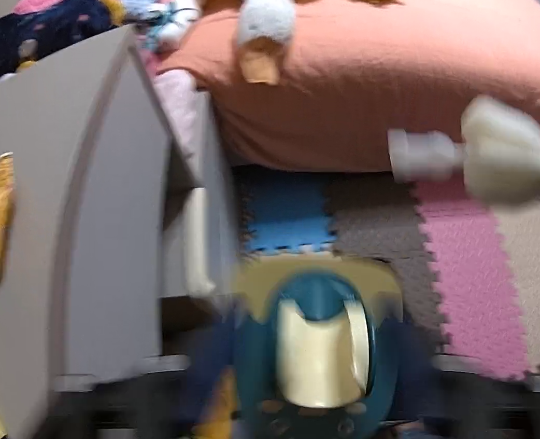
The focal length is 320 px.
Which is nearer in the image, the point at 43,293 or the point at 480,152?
the point at 480,152

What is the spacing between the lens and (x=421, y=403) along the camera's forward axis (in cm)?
5.9

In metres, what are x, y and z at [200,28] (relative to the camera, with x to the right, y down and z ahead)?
(-0.196, -0.497, 0.719)

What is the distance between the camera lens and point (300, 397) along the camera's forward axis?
7.8 cm

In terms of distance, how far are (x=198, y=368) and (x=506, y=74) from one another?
0.991 meters

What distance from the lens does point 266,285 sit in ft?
0.425

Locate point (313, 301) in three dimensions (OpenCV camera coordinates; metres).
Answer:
(0.015, 0.028, 0.108)

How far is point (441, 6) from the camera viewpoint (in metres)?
0.765

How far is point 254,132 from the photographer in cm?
79.8

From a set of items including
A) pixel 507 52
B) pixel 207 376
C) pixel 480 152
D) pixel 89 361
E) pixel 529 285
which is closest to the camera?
pixel 207 376

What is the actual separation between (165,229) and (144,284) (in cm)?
24.0

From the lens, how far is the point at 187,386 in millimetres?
73

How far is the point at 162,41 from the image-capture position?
0.639 meters

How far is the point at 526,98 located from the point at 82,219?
1.061 m

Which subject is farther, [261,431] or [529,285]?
[529,285]

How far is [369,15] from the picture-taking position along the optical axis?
0.729m

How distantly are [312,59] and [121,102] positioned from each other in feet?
1.719

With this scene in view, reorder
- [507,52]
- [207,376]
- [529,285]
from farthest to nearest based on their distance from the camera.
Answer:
[529,285] > [507,52] > [207,376]

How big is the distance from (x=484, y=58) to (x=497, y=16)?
1.209 feet

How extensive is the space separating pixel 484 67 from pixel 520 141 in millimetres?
835

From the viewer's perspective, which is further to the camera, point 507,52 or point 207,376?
point 507,52

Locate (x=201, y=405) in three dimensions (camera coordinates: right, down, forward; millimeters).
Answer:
(-18, 45, 69)

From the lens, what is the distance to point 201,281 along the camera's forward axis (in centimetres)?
48.0
